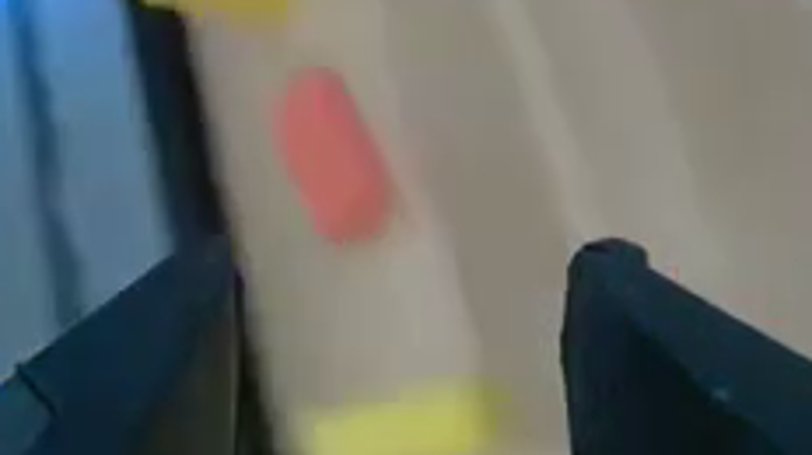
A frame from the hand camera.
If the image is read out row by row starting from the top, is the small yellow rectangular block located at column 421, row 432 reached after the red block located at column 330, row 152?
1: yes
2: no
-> 1: yes
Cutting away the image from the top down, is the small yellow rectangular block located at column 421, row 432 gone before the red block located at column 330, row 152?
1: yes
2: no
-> 2: no
